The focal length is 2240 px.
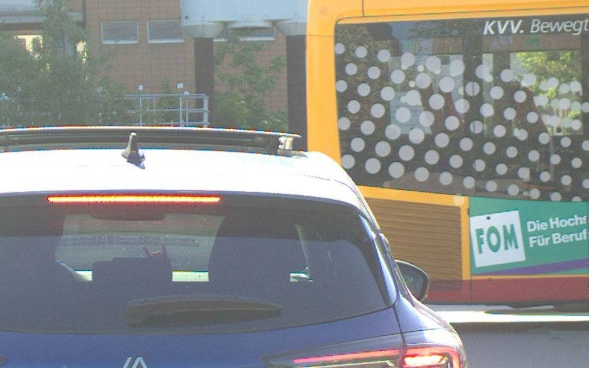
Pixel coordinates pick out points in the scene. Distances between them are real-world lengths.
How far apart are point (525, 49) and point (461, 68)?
2430mm

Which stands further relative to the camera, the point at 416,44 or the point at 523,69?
the point at 416,44

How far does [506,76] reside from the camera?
19.4 m

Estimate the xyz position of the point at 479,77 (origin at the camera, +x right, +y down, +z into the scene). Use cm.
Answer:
(161, -92, 1953)

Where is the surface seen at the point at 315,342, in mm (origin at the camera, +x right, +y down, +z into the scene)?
(45, 349, 4963)

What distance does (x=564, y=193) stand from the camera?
19.1 m

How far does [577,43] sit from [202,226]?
55.2 feet

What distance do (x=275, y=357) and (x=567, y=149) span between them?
14680 mm

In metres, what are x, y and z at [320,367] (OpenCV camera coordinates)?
(0.06, 0.40, 4.94)

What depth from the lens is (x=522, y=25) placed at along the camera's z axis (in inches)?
767

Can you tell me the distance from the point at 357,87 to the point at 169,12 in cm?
5771

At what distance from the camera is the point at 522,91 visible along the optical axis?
19.4m

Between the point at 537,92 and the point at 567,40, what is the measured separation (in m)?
0.51

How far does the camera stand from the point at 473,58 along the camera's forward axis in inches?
863

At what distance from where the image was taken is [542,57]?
2206 centimetres

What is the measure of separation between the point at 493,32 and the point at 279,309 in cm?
1464

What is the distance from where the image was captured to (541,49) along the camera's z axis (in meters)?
21.8

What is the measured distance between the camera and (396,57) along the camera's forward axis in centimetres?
2218

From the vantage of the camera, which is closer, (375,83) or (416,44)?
(375,83)

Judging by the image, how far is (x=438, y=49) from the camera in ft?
72.4
